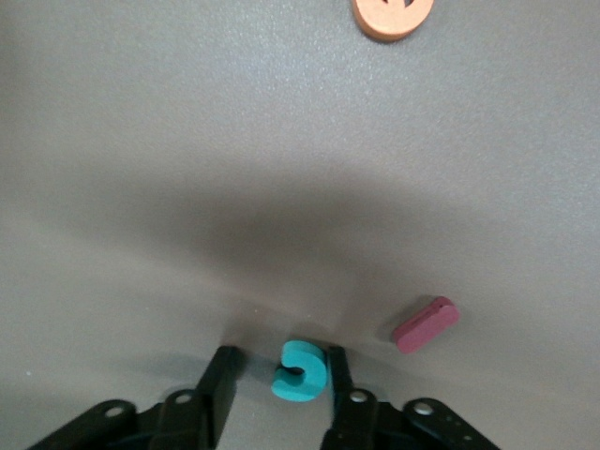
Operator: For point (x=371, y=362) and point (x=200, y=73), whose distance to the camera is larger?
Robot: Point (x=371, y=362)
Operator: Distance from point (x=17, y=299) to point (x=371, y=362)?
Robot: 0.149m
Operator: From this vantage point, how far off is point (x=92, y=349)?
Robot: 0.153m
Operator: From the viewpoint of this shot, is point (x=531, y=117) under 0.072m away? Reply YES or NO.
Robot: NO
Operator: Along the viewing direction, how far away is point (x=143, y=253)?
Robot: 0.143m
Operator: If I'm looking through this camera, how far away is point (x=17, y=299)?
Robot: 0.148m
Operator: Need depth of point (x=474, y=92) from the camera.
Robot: 0.128m
